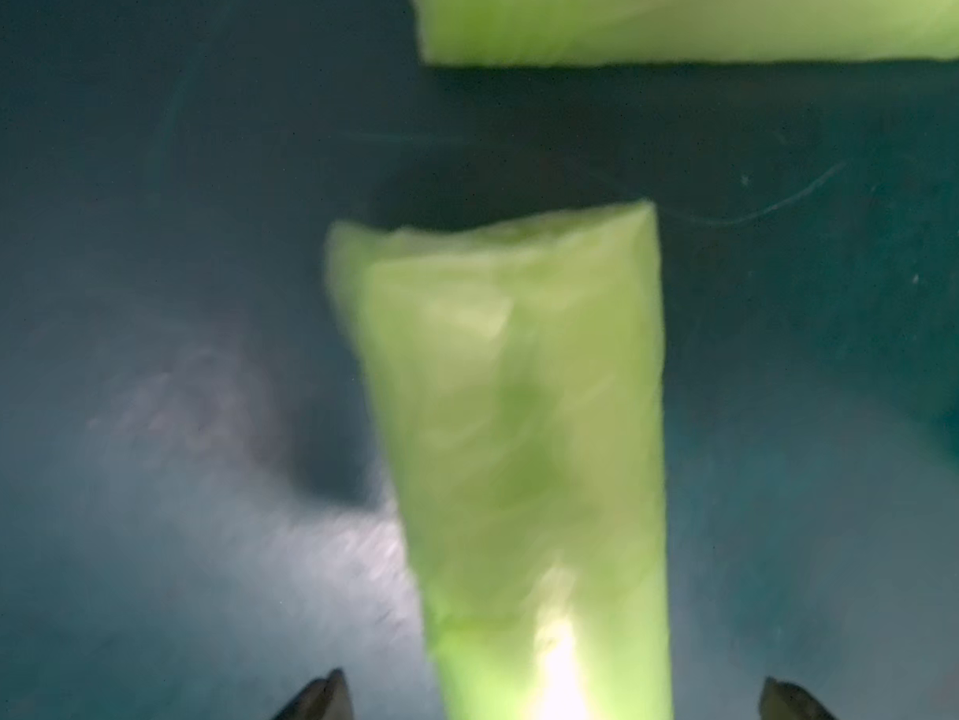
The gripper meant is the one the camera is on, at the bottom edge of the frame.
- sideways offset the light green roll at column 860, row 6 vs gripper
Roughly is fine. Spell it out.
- Five centimetres right.
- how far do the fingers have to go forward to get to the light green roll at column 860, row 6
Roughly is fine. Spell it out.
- Three centimetres.
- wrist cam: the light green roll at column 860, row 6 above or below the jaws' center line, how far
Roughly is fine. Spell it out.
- Ten centimetres up.
